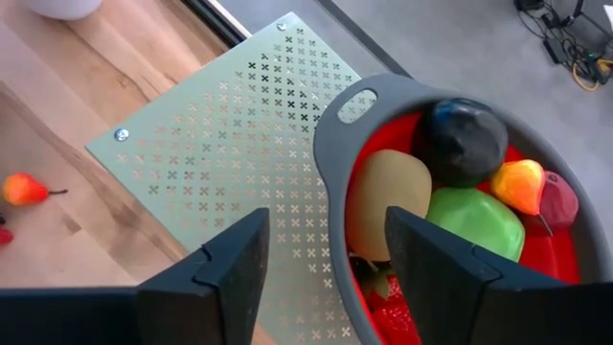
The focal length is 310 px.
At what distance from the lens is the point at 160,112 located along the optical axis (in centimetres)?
23.5

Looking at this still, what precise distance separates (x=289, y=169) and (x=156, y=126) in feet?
0.343

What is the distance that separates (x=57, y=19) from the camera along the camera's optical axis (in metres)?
0.371

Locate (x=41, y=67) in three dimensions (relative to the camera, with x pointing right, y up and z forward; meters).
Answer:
(-0.297, 0.116, 0.349)

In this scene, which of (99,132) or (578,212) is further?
(99,132)

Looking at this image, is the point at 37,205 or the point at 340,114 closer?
the point at 340,114

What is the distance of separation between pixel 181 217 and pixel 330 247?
11.4cm

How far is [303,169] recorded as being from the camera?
25.4 centimetres

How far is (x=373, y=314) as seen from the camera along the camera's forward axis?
7.26 inches

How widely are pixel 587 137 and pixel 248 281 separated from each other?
2629mm

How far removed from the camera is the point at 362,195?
7.37 inches

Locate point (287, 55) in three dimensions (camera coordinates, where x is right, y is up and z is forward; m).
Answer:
(-0.016, 0.105, 0.284)

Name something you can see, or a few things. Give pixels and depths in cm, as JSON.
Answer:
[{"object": "red bowl", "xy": [330, 125], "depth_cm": 18.3}]

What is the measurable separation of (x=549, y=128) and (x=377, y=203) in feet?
7.422

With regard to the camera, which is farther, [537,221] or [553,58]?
[553,58]

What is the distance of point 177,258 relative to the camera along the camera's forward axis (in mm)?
330

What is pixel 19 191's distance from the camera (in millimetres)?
286

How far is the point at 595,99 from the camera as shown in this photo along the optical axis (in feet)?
6.941
